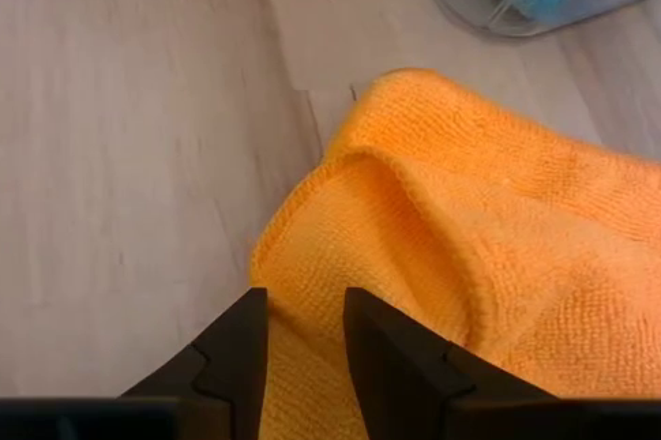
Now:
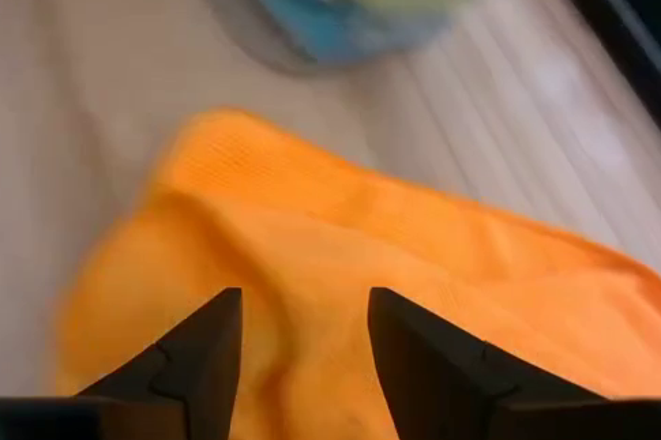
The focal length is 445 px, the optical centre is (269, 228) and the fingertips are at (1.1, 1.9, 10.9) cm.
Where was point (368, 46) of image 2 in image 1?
out of view
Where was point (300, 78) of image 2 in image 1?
[510, 40]
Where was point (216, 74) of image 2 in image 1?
[416, 41]
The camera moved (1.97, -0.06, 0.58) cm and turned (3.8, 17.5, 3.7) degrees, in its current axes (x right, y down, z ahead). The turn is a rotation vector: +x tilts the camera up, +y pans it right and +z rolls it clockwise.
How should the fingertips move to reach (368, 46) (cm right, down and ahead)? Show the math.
Match in image 1: out of view, so can't triangulate
Depth ≈ 20.1 cm
Right of the camera = (x - centre x) · depth / focal length = (368 - 269) · 20.1 / 445 = 4.5 cm
Down from the camera = (y - centre y) · depth / focal length = (46 - 228) · 20.1 / 445 = -8.2 cm
From the fingertips = (right, down, depth) - fingertips = (4.5, -8.2, 20.1) - (1.1, 1.9, 10.9) = (3.4, -10.1, 9.2) cm
Between the fingers? no
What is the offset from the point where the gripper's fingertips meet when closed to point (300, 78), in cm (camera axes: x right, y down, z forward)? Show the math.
Match in image 1: (510, 40)
Lens distortion: small
Without the rotation = (510, 40) rotated by (-3.8, -17.5, -3.7) degrees = (342, 82)
Disparity in x = 342 - 300 = 42 px
Pixels from centre = 342 - 269 = 73 px
Depth = (focal length · move right - pixels from centre · move ahead) / disparity = (445 · 1.97 - 73 · 0.58) / 42 = (876.65 - 42.34) / 42 = 834.31 / 42 = 19.9 cm
Right of the camera = (x - centre x) · depth / focal length = (300 - 269) · 19.9 / 445 = 1.4 cm
Down from the camera = (y - centre y) · depth / focal length = (78 - 228) · 19.9 / 445 = -6.7 cm
From the fingertips = (right, down, depth) - fingertips = (1.4, -6.7, 19.9) - (1.1, 1.9, 10.9) = (0.3, -8.6, 9.0) cm
Between the fingers? no
